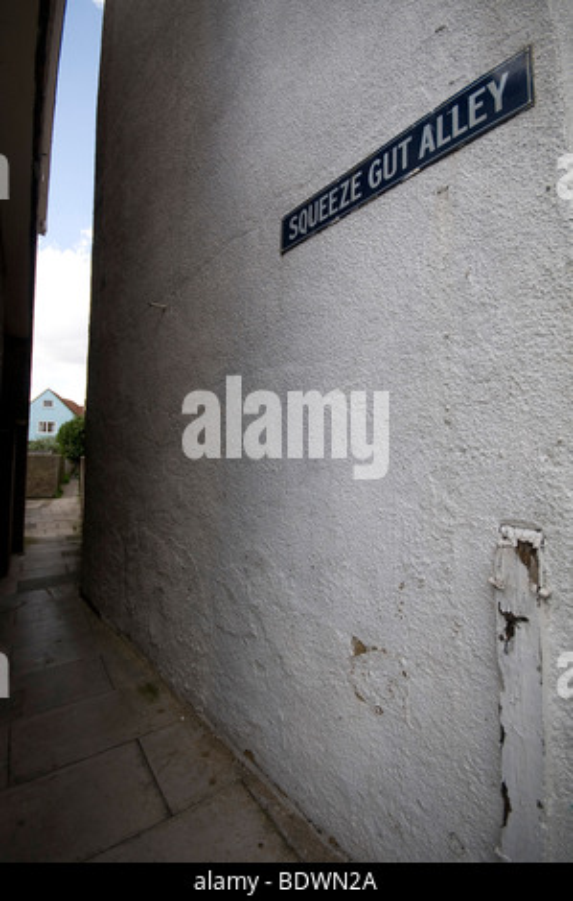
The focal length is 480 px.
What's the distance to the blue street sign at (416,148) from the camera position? Looking through the camera, the blue street sign at (416,148) is about 131.2 cm away.
